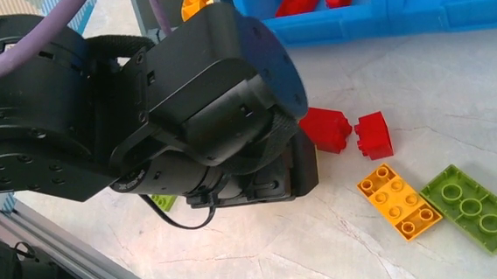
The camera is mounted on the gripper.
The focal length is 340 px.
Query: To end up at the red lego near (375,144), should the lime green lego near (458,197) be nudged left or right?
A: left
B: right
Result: A
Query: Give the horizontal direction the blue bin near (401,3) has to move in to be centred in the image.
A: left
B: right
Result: A
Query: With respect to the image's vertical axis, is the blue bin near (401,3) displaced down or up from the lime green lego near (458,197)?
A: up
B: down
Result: A
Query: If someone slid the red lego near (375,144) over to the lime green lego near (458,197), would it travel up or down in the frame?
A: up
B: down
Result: B
